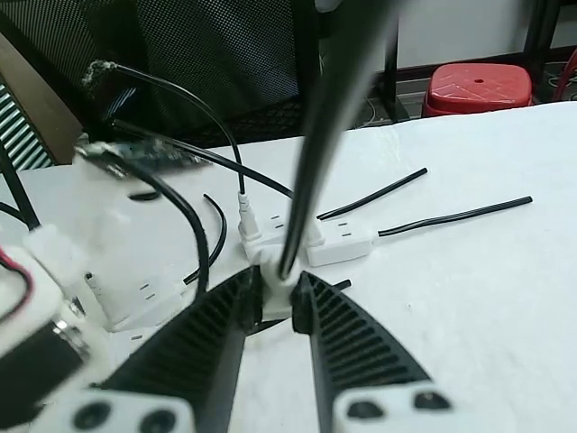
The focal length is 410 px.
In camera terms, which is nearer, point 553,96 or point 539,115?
point 539,115

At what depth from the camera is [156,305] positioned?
0.977 ft

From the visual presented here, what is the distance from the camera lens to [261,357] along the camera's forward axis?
260 mm

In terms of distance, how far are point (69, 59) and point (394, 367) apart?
0.661m

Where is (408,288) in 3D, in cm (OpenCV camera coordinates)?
(8.6, 5.3, 28.1)

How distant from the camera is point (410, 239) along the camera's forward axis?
0.314m

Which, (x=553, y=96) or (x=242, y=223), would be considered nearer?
(x=242, y=223)

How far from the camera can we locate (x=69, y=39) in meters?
0.574

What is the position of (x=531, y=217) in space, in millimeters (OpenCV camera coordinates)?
(188, 5, 312)

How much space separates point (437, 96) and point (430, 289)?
0.889 metres

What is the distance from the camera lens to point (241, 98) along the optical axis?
0.668 metres

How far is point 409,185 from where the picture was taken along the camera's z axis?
1.191 feet

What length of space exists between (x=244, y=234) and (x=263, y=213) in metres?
0.058

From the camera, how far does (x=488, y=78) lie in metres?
1.059

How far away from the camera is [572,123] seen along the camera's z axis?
1.281 ft

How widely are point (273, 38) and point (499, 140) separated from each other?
34.3 cm

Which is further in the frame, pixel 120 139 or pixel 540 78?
pixel 540 78
